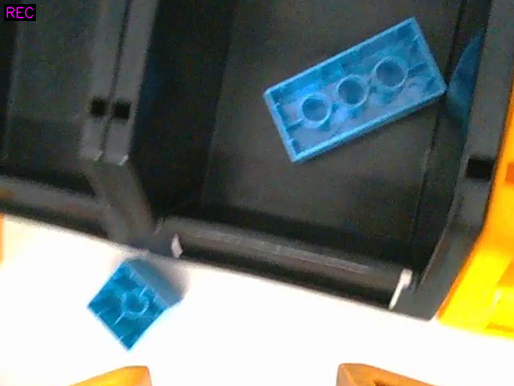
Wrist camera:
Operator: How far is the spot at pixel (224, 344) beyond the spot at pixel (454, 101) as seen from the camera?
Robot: Estimated 0.061 m.
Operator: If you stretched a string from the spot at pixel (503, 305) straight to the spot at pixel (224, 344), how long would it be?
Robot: The distance is about 0.127 m.
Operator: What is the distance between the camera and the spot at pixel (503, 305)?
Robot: I'd say 0.164 m.
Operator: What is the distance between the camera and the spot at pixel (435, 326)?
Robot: Looks like 0.212 m.
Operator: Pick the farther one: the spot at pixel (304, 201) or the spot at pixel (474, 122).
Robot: The spot at pixel (304, 201), by depth.
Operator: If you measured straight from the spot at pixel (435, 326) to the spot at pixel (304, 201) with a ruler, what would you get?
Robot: 0.080 m
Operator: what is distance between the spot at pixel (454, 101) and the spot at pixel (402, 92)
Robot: Around 0.026 m.
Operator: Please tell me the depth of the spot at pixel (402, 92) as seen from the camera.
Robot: That's 0.194 m.
